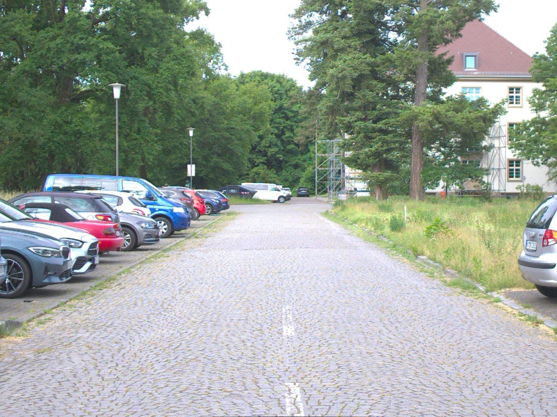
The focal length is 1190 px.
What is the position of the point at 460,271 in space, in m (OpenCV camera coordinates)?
(3.34, 1.16, 21.95)

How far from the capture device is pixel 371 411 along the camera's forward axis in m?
8.29

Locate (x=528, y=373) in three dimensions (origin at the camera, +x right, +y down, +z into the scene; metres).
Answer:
(2.15, 1.41, 10.27)

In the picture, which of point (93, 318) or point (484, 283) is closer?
point (93, 318)

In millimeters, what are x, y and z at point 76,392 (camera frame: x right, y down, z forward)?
(-1567, 1420, 9275)

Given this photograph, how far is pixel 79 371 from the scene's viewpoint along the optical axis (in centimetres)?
1036

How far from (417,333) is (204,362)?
3.18 metres

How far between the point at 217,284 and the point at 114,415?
11.0m

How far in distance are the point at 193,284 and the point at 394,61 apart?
5946 centimetres

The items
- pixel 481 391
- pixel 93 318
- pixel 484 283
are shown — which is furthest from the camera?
pixel 484 283

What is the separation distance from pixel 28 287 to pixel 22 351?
16.8ft

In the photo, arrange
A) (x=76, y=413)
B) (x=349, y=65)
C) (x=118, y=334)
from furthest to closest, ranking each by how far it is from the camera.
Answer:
1. (x=349, y=65)
2. (x=118, y=334)
3. (x=76, y=413)

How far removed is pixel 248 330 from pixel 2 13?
226 ft

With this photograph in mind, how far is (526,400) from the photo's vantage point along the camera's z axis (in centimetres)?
887

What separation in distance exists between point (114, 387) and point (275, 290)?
8.56m

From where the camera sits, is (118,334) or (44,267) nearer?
(118,334)

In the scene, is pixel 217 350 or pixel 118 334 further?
pixel 118 334

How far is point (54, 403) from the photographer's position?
28.8ft

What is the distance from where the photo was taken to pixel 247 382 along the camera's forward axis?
956cm

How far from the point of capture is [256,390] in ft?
30.2

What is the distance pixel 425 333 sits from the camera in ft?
42.6

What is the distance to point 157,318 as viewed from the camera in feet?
47.1

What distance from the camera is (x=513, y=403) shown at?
874 centimetres
